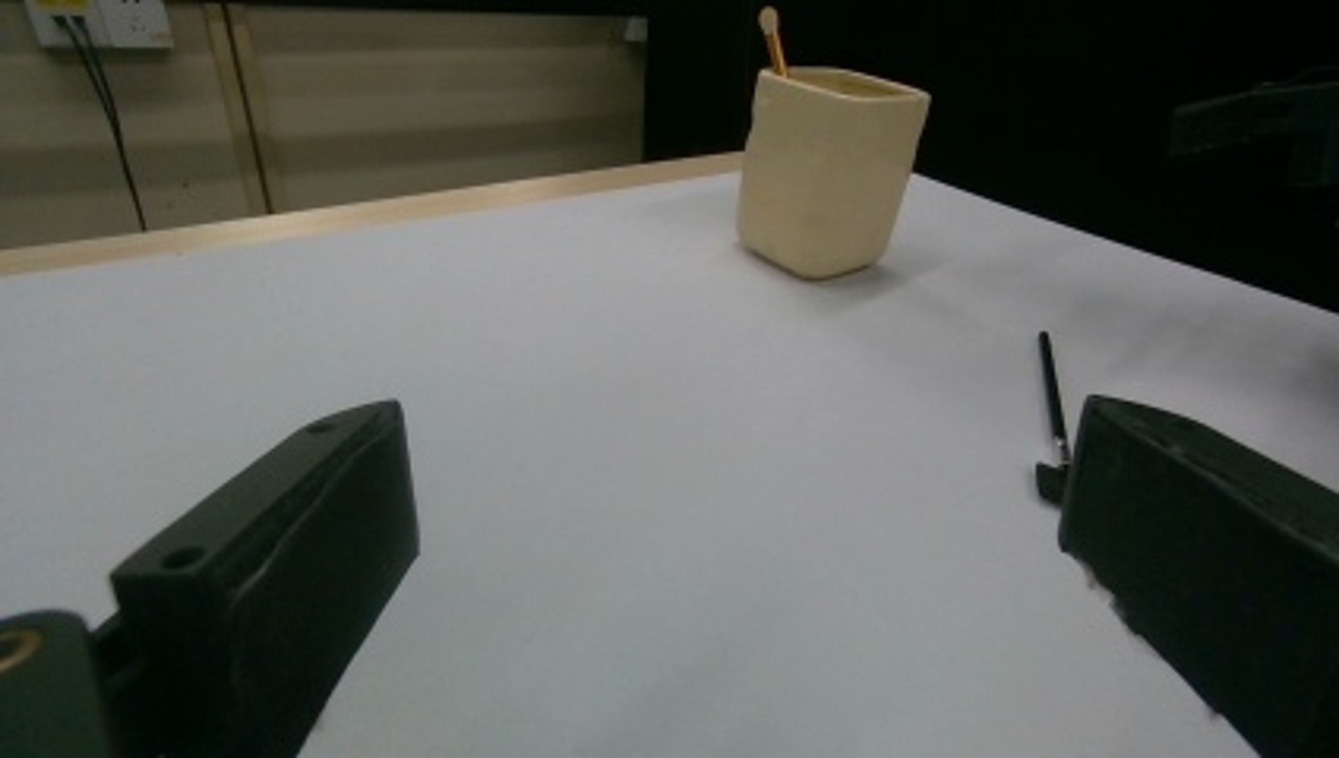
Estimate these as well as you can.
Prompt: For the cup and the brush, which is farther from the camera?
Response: the cup

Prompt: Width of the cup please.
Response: 10.0 cm

